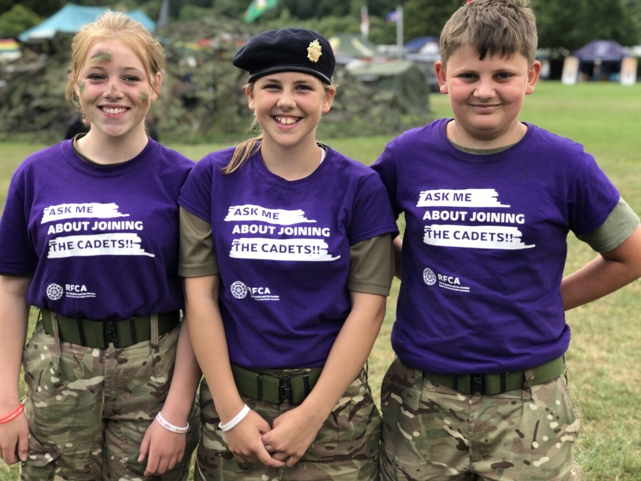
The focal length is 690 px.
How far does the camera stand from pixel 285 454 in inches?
79.4

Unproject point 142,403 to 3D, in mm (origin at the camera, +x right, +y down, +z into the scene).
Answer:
(-567, 519, 2188)

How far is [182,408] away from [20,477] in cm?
63

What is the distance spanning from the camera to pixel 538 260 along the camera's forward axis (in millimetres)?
2031

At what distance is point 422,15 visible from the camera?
63625 millimetres

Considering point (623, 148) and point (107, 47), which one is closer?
point (107, 47)

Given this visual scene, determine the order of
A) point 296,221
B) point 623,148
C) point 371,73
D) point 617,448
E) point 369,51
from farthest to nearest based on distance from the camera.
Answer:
point 369,51, point 371,73, point 623,148, point 617,448, point 296,221

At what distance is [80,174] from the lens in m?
2.15

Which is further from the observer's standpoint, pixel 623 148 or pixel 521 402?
pixel 623 148

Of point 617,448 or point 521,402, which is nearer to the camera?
point 521,402

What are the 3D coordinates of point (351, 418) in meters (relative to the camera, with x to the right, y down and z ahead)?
(0.10, 0.55, 2.14)

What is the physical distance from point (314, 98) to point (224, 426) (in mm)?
1010

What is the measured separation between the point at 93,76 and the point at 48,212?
44 cm

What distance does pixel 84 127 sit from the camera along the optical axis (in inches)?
251

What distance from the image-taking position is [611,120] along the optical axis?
63.0 ft

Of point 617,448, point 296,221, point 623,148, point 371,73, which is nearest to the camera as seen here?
point 296,221

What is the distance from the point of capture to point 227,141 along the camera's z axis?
579 inches

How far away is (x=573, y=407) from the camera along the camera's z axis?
212 centimetres

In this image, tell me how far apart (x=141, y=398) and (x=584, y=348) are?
3.43 meters

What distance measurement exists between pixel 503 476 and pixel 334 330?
0.66m

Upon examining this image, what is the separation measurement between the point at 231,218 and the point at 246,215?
0.15 ft

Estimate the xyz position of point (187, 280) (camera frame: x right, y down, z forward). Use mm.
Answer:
(-411, 123, 2113)

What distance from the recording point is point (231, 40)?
48.3ft
